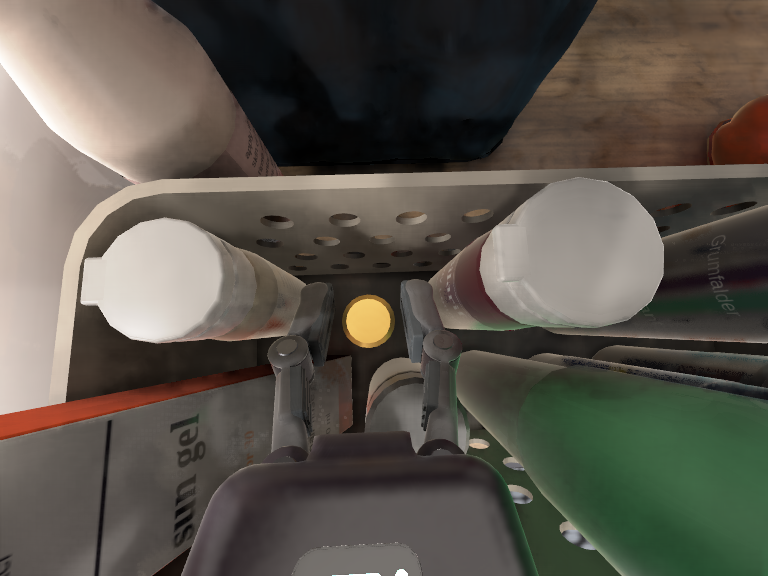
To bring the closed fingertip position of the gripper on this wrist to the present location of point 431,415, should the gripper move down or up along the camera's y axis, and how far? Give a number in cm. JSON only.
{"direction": "down", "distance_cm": 2.6}

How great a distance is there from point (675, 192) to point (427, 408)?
0.113 metres

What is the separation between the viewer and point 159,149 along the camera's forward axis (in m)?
0.086

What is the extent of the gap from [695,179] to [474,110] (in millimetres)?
99

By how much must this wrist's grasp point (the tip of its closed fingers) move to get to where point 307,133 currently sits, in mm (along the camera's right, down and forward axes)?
(-36, -97, 40)

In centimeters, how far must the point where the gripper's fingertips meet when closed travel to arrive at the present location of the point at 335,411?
7.0

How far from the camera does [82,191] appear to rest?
15.52 inches

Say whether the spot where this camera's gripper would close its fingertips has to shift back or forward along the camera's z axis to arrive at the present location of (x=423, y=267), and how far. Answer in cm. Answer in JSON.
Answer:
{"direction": "forward", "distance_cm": 6.5}

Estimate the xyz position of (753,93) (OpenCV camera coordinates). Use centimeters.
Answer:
(29.3, -15.4, 22.3)

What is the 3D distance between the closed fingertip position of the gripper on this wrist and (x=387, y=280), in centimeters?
7.5

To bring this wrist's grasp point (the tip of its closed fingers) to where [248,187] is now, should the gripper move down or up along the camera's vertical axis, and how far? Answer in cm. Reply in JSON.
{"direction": "up", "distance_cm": 4.0}

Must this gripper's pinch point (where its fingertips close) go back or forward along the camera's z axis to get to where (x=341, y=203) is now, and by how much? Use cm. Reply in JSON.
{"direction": "back", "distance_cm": 2.4}

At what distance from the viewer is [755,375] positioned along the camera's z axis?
0.352 ft

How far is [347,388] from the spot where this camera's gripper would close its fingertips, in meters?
0.071

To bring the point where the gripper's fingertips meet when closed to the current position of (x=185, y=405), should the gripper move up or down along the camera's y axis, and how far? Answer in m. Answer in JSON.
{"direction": "down", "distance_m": 0.024}

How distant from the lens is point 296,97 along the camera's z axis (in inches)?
5.64

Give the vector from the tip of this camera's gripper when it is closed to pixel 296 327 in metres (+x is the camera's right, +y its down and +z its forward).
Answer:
(-0.024, 0.005, -0.019)

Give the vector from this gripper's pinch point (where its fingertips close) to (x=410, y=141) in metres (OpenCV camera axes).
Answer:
(0.023, -0.100, 0.055)

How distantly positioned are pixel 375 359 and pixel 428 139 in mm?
142

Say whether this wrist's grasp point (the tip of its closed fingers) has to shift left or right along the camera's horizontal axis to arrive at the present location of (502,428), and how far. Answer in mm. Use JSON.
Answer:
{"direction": "right", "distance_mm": 49}
